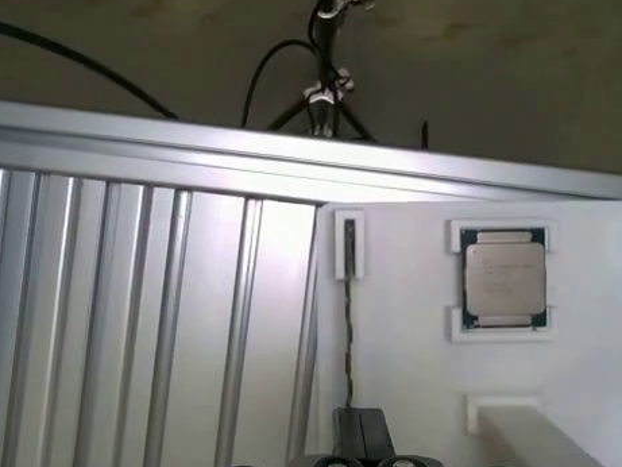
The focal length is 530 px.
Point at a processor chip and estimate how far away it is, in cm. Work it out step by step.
Position in the image: (502, 259)
Edges: (503, 230), (505, 327)
Span in pixels = √((505 - 503)² + (327 - 230)²) = 97 px
Physical span ≈ 5.1 cm
Depth = focal length · physical span / span in pixels = 530 · 5.1 / 97 = 27.9 cm
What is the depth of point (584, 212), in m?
0.29
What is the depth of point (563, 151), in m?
1.15
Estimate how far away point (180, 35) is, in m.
1.16
